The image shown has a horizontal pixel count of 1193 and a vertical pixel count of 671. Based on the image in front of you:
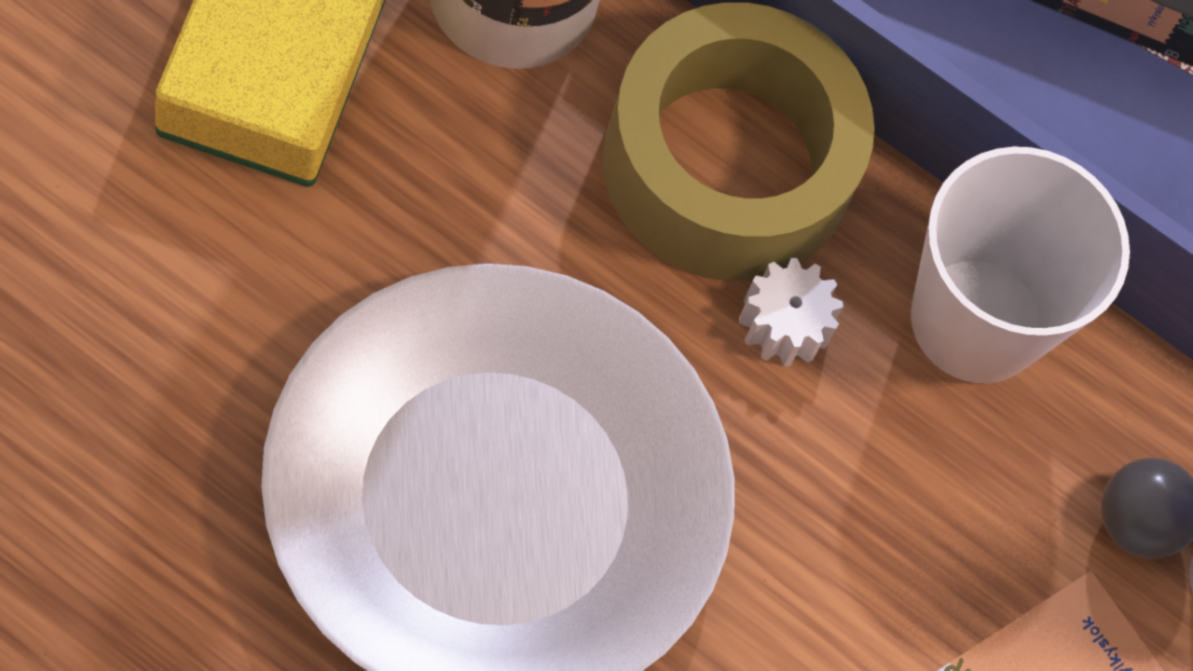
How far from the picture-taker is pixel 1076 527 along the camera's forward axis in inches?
52.13

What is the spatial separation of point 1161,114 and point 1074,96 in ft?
0.134

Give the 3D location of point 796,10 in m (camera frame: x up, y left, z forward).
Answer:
(0.141, -0.087, 1.343)

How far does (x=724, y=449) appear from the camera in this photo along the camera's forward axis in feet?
4.236

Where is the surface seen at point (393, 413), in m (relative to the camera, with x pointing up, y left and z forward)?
(-0.033, 0.085, 1.297)

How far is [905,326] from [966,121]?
9.4cm

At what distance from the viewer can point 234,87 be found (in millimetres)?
1304

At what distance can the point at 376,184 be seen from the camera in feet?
4.397

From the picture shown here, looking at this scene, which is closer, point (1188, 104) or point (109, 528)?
point (109, 528)

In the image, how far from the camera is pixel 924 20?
4.607 ft

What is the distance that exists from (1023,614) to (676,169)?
238 mm

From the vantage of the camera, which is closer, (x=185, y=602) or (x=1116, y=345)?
(x=185, y=602)

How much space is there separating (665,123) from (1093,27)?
0.207m

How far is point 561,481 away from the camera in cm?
129.6

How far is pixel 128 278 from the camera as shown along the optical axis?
1.308 meters

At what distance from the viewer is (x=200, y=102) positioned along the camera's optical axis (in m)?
1.299

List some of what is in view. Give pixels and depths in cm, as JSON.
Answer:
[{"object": "cup", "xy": [1015, 262], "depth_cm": 135.4}]
